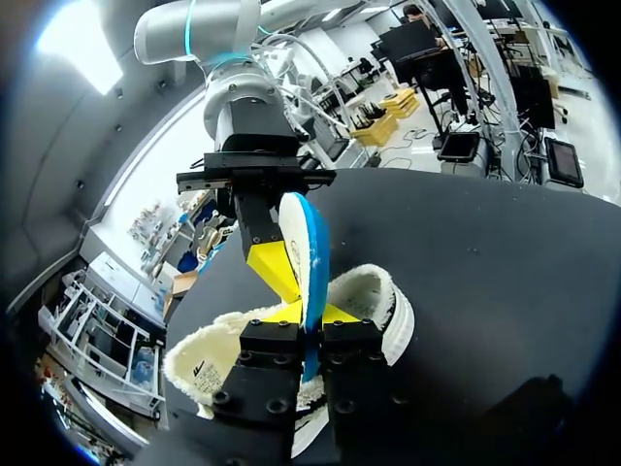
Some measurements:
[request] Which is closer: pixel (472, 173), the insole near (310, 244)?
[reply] insole near (310, 244)
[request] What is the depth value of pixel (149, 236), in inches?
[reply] 142.3
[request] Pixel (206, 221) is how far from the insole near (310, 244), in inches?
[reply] 56.5
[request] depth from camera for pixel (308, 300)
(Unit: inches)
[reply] 3.6
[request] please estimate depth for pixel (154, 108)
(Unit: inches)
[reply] 107.8
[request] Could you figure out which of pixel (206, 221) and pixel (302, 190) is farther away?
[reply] pixel (206, 221)
